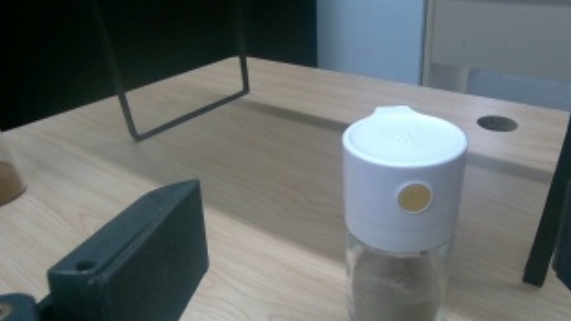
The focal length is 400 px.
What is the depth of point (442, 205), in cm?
23.0
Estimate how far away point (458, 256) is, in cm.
38.1
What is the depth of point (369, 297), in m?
0.28
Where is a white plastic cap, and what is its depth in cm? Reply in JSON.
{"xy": [405, 234], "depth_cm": 23.5}
